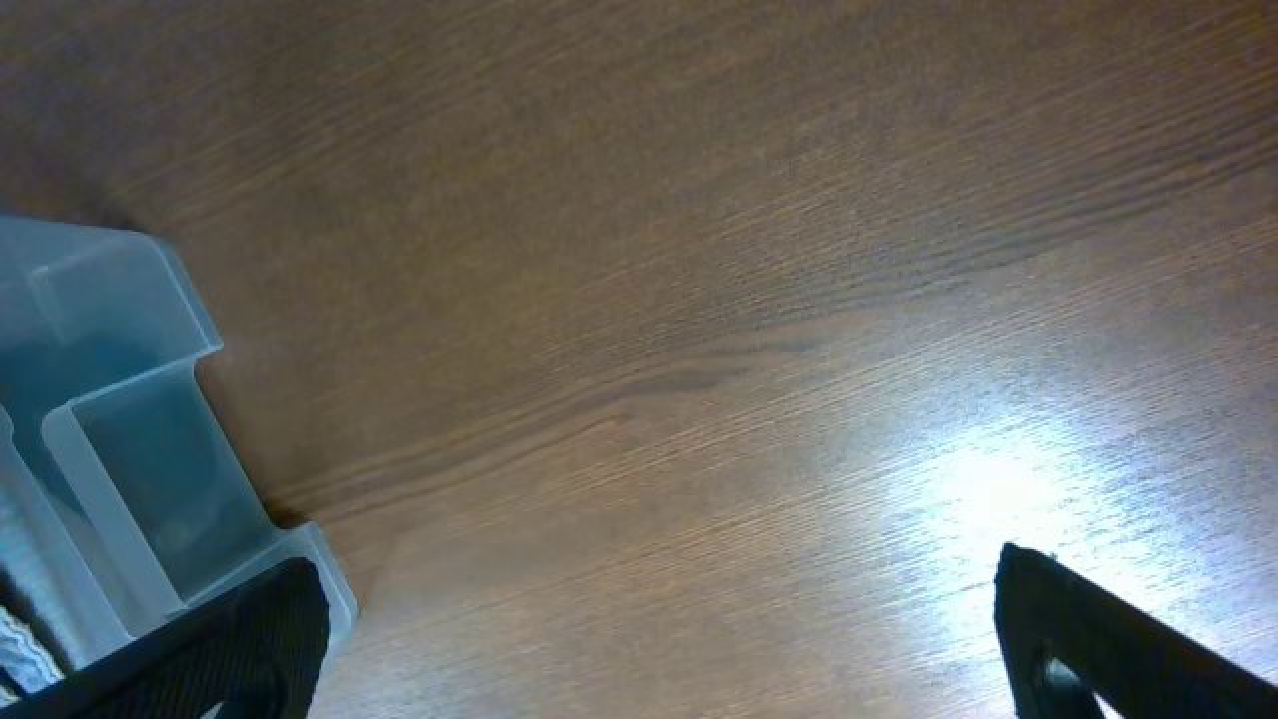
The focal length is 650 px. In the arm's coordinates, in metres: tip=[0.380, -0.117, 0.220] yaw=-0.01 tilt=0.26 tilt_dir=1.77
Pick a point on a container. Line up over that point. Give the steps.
Container: at (134, 460)
Going straight down, the gripper lands at: (661, 347)
Error right in the picture: about -0.229 m
Error up in the picture: about -0.044 m
Picture right, in the arm's axes = (cos(yaw), sin(yaw)) = (cos(-0.01), sin(-0.01)) = (1.000, -0.010)
Picture up, in the arm's axes = (-sin(yaw), cos(yaw)) = (0.010, 1.000)
Move = error right * picture right + error up * picture up = -0.229 * (1.000, -0.010) + (-0.044) * (0.010, 1.000) = (-0.229, -0.042) m
Target = tip + move = (0.380, -0.117) + (-0.229, -0.042) = (0.151, -0.159) m
Length of the move = sqrt((-0.229)^2 + (-0.042)^2) = 0.233 m
Lined up to begin with (within 0.02 m)? 0.233 >= 0.02, so no
